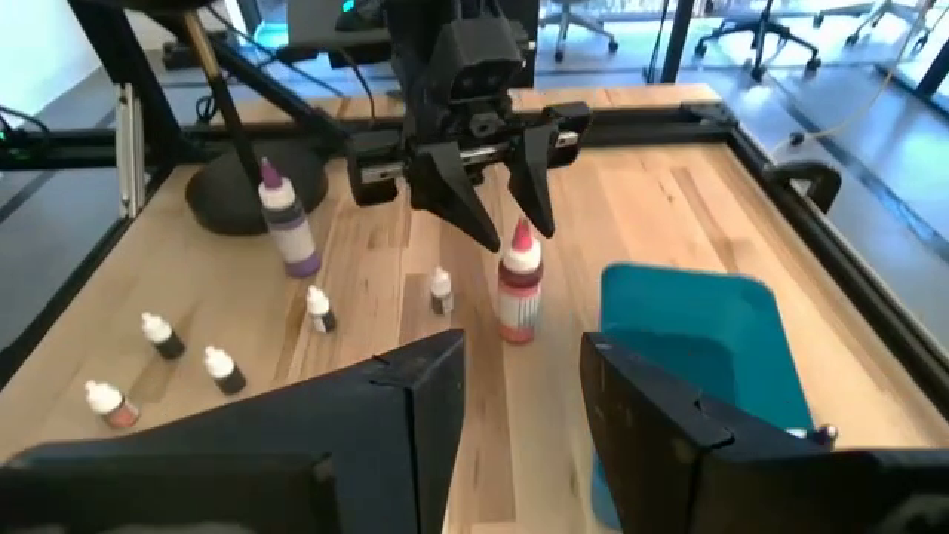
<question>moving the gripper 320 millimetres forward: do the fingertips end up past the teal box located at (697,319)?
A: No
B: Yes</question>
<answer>B</answer>
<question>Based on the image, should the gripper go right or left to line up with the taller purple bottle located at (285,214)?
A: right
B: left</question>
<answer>B</answer>
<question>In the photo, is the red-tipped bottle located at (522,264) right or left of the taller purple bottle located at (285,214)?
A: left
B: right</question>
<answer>B</answer>
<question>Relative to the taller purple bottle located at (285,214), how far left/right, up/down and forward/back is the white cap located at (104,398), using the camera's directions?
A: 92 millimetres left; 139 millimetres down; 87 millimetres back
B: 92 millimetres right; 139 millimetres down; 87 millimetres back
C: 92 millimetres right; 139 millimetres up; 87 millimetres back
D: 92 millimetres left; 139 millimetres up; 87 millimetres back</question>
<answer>A</answer>
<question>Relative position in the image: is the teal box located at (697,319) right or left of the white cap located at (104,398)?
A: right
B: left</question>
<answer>A</answer>
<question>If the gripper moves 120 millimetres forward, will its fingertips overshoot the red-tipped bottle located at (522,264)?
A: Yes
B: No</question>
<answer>B</answer>
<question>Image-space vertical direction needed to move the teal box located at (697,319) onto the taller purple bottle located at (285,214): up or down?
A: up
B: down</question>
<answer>A</answer>
